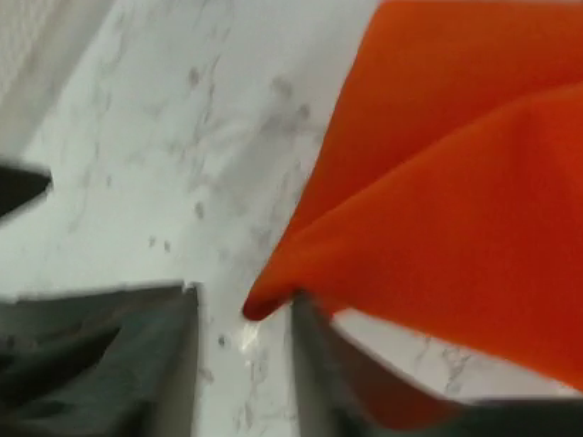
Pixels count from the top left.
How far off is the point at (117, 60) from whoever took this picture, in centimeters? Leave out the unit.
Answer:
37
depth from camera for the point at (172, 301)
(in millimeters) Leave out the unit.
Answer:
132
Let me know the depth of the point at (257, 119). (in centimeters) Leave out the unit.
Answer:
33
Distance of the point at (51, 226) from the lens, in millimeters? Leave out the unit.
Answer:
393
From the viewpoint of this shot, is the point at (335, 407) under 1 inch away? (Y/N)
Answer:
N
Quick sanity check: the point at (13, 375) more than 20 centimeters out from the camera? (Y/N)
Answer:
N
